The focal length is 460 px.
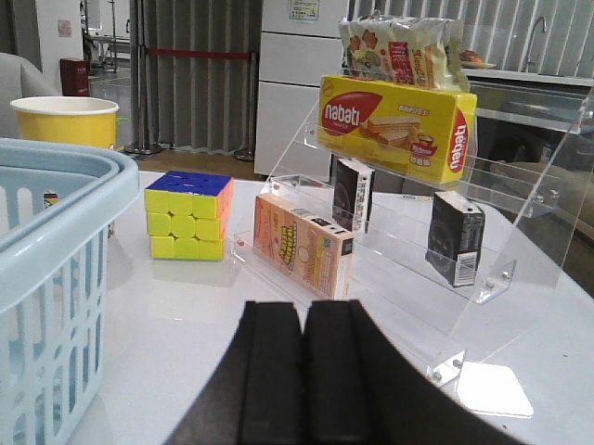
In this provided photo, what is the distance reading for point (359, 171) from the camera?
0.49m

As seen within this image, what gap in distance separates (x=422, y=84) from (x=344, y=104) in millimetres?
92

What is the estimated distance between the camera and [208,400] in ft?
0.25

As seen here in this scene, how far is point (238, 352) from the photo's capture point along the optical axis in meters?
0.09

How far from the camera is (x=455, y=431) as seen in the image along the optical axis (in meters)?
0.07

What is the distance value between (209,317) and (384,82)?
324mm

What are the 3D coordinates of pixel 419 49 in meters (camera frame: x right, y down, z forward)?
(0.137, -0.176, 0.499)

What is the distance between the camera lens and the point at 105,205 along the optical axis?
254 millimetres

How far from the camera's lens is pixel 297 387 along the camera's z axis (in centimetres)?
8.3

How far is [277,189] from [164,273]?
0.582ft

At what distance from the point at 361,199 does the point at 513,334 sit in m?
0.21

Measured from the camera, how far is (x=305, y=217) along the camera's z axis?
0.51 metres

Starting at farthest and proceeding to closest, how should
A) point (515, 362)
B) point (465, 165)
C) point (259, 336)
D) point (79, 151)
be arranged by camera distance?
point (465, 165) > point (515, 362) > point (79, 151) > point (259, 336)

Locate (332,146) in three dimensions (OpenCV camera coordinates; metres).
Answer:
(0.049, -0.083, 0.582)

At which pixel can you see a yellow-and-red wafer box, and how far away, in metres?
(394,125), 0.503 metres

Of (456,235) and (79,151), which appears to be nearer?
(79,151)

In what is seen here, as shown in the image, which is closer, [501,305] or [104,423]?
[104,423]

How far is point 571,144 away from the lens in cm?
40.1

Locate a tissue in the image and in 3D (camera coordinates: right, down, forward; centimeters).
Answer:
[455,236], at (14.1, 2.2, 40.1)
